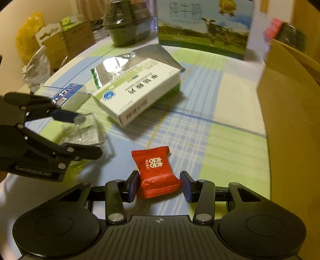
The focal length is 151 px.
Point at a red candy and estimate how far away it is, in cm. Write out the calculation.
Pixel: (157, 172)
Edges: (153, 148), (160, 196)
Size in the image = √((160 − 153)² + (196 − 148)²) = 49 px
Physical size ≈ 4.7 cm
Depth = focal length × physical size ÷ size in the image = 151 × 4.7 ÷ 49 = 14.5 cm
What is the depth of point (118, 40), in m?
0.407
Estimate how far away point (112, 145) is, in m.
0.207
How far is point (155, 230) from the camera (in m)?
0.051
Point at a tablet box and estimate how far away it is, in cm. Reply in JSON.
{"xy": [138, 94], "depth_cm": 18.7}
